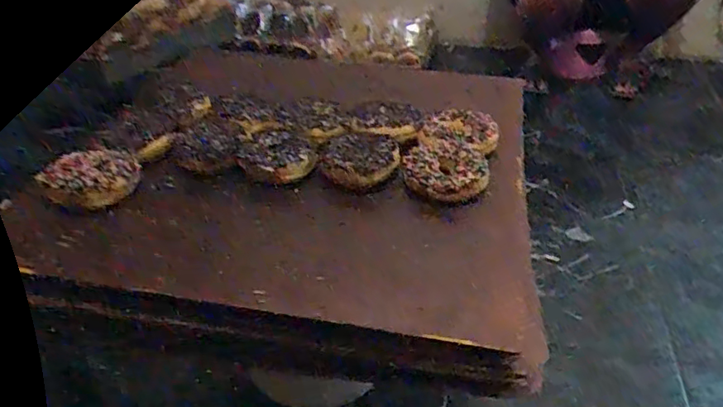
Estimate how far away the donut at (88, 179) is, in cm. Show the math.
Edges: (34, 179), (142, 165)
Physical size ≈ 12.9 cm
Size in the image = √((142 − 34)² + (179 − 165)²) = 109 px
Focal length ≈ 580 px
Depth = focal length × physical size ÷ size in the image = 580 × 12.9 ÷ 109 = 68.6 cm
